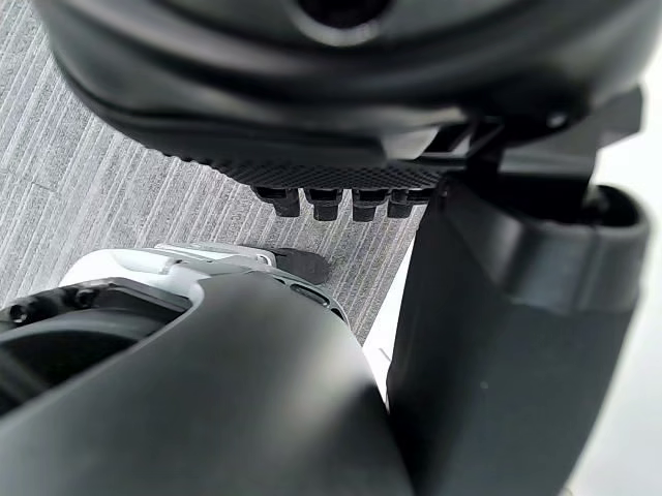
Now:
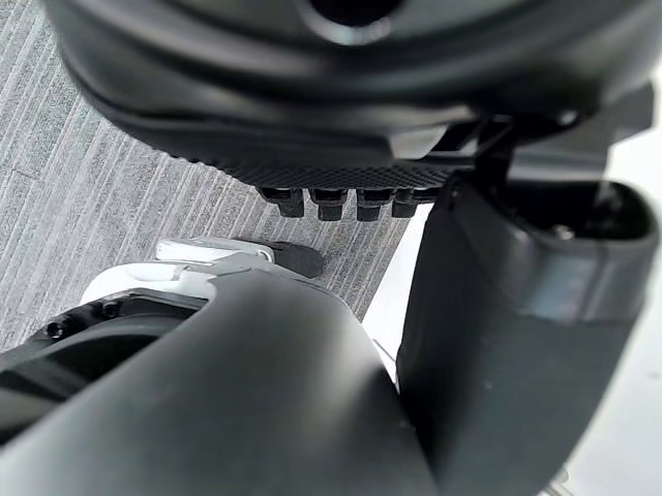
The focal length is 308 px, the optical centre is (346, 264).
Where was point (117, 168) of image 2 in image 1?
[128, 179]
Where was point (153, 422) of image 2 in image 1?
out of view
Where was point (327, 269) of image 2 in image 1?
[333, 275]
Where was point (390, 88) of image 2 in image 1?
moved
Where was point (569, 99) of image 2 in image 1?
on the gripper
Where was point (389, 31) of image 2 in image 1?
moved
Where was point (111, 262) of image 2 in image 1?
hidden
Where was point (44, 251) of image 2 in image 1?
[60, 260]
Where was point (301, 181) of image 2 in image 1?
on the gripper
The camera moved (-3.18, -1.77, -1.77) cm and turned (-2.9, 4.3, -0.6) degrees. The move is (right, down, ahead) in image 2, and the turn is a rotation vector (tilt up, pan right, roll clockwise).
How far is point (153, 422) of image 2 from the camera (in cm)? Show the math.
Same point in image 1: out of view, so can't triangulate
Depth ≈ 5.1 cm
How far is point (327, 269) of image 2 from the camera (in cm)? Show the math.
Same point in image 1: (333, 275)
Lens distortion: small
With the camera's turn undone = (333, 275) rotated by (2.9, -4.3, 0.6) degrees = (310, 259)
Parallax in x = 310 − 327 = -17 px
Pixels from centre = 310 − 346 = -36 px
Depth = (focal length × move right − pixels from centre × move ahead) ÷ parallax = (308 × (-3.18) − (-36) × (-1.77)) ÷ (-17) = (-979.44 − 63.72) ÷ (-17) = -1043.16 ÷ (-17) = 61.4 cm
